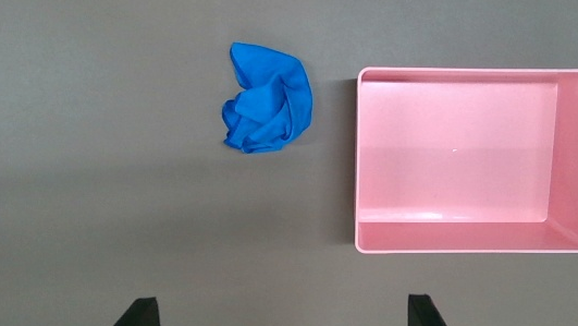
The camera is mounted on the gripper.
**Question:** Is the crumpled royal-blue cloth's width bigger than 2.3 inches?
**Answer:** yes

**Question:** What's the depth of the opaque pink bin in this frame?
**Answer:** 23.2 inches

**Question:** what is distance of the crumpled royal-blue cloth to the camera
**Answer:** 23.4 inches

